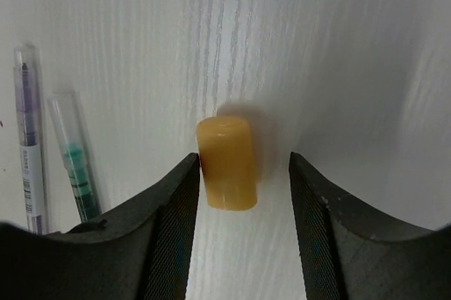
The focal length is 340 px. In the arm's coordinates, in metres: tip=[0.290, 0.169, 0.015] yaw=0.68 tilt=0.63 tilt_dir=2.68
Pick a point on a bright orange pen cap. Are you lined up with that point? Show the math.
Bright orange pen cap: at (227, 163)
Spot straight below the gripper: (243, 162)
Error right in the picture ≈ -0.005 m
Error up in the picture ≈ 0.002 m
Picture right, in the arm's axes = (cos(yaw), sin(yaw)) = (cos(0.68), sin(0.68)) = (0.778, 0.629)
Picture up, in the arm's axes = (-sin(yaw), cos(yaw)) = (-0.629, 0.778)
Move = error right · picture right + error up · picture up = -0.005 · (0.778, 0.629) + 0.002 · (-0.629, 0.778) = (-0.005, -0.002) m
Goal = tip + move = (0.290, 0.169) + (-0.005, -0.002) = (0.285, 0.167) m
Distance to move = √((-0.005)² + (-0.002)²) = 0.005 m
Lined up (within 0.02 m)? 0.005 < 0.02, so yes
